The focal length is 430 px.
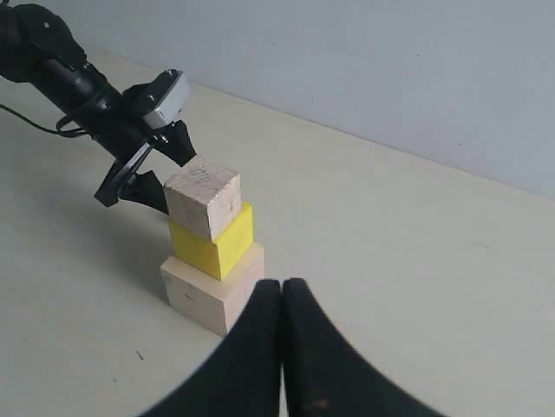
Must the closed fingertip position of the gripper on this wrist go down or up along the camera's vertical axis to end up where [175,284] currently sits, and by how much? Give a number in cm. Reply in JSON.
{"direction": "down", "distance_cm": 6.4}

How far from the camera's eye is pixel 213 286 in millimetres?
433

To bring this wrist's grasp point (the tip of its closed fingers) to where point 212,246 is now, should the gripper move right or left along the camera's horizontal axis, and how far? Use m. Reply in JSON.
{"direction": "left", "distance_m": 0.061}

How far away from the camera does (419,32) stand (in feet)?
1.939

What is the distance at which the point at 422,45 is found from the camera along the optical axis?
600 mm

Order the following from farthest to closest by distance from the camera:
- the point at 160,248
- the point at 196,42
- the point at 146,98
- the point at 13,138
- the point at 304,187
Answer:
the point at 196,42 → the point at 13,138 → the point at 304,187 → the point at 160,248 → the point at 146,98

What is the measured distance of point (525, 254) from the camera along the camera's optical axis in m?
0.570

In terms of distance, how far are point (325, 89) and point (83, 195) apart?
1.386ft

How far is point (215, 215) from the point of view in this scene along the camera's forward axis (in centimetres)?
37.9

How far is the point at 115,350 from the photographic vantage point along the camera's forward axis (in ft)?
1.548

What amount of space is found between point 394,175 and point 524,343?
29.4cm

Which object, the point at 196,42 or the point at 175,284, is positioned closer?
the point at 175,284

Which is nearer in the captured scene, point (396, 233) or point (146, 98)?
point (146, 98)

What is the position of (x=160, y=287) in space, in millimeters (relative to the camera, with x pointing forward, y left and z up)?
(530, 142, -116)

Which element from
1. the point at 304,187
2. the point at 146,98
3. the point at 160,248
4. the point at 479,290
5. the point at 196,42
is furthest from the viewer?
the point at 196,42

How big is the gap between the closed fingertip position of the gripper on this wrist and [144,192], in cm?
37.7

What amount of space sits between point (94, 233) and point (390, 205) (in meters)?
0.424

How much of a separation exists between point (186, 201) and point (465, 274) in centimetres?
37.3

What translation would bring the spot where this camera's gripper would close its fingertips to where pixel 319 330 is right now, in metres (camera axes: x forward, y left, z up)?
(-0.033, -0.007, 0.006)

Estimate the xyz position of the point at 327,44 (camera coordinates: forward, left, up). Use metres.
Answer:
(0.676, -0.081, 0.233)

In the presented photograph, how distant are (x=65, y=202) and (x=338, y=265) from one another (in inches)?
16.04

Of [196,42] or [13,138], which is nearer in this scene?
[13,138]

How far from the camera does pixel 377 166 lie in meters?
0.696

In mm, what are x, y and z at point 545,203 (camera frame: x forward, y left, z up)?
(637, -397, -16)

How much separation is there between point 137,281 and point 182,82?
0.827 ft

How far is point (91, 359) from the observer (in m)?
0.465

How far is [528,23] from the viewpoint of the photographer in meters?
0.518
